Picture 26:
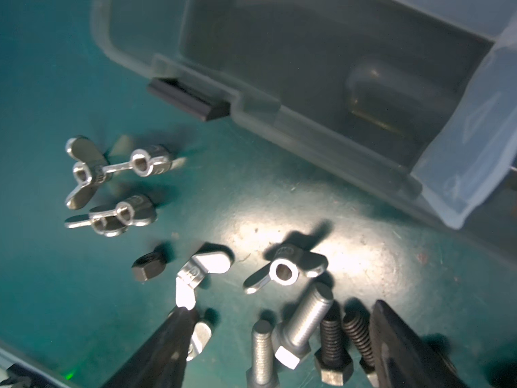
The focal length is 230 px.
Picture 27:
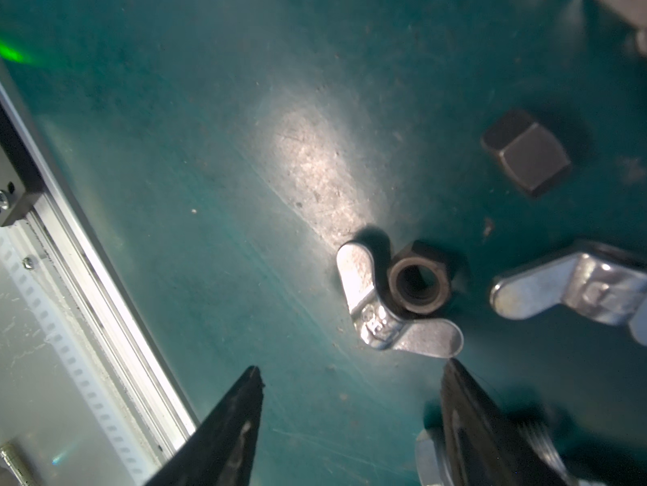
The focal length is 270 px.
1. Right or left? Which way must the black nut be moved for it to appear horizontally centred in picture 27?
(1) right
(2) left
(2) left
